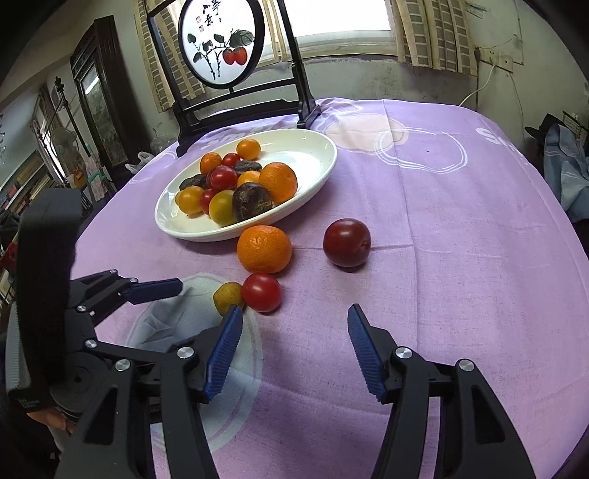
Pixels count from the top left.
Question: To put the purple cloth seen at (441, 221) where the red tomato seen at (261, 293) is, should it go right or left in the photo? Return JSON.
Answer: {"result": "left"}

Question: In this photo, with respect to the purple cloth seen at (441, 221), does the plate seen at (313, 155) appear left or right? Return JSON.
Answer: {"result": "left"}

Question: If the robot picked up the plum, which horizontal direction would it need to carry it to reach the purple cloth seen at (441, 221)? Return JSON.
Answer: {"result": "right"}

